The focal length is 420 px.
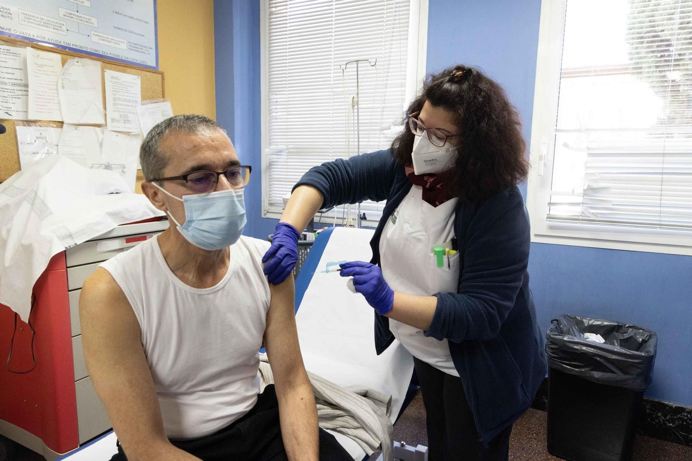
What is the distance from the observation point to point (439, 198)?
3.84 feet

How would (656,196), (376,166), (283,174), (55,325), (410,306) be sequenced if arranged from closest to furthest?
(410,306), (376,166), (55,325), (656,196), (283,174)

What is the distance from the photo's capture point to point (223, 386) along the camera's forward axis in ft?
3.43

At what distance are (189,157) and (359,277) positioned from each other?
0.49 meters

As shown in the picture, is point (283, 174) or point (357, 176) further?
point (283, 174)

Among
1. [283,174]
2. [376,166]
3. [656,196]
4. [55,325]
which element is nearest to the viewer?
[376,166]

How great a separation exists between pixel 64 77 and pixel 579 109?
267 cm

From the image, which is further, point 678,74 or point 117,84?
point 117,84

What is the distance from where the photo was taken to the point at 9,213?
1719 millimetres

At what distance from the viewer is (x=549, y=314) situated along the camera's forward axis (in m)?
2.23

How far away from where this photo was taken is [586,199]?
7.07ft

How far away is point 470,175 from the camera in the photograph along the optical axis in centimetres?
109

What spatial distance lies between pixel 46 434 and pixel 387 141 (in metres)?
2.32

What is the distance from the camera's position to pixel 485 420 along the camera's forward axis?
1.11 m

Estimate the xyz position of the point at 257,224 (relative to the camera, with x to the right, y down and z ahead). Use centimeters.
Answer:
(-70, -4, 332)

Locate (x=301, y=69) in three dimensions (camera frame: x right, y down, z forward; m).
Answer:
(-0.32, -1.17, 3.05)

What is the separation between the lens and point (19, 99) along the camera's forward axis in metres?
2.04

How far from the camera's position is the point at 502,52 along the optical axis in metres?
2.25

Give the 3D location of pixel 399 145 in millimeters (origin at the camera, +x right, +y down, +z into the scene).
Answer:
(166, -263, 1302)

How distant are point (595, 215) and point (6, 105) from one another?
9.62 feet

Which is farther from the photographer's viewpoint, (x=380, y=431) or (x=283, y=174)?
(x=283, y=174)

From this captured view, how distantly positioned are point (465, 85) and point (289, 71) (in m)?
2.28

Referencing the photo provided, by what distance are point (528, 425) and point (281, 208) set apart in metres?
2.13
